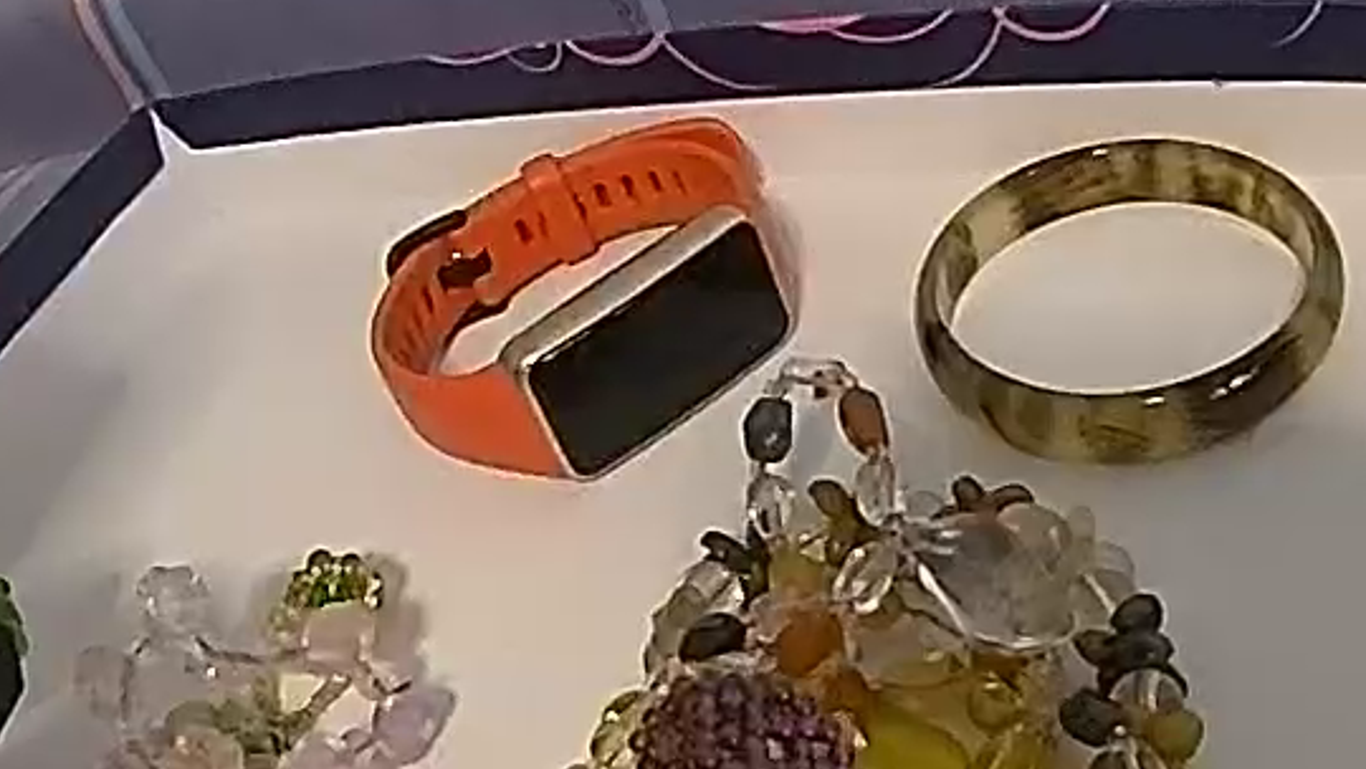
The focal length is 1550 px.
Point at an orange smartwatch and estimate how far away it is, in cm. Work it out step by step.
Pixel: (689, 314)
Edge pixels: (405, 414), (762, 198)
Size in the image = √((762 - 405)² + (414 - 198)²) = 417 px
True size ≈ 6.2 cm
Depth = focal length · true size / size in the image = 1550 · 6.2 / 417 = 23.0 cm
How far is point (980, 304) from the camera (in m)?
0.224
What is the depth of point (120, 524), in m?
0.258
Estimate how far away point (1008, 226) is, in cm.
23.1
